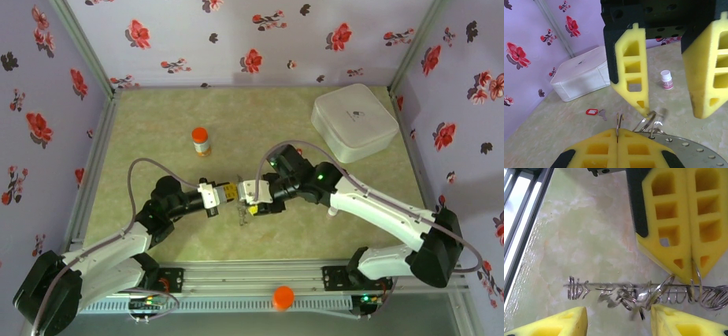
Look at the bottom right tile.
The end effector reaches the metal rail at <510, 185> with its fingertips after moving 17.5 centimeters left, 4.0 centimeters up and 23.3 centimeters forward.
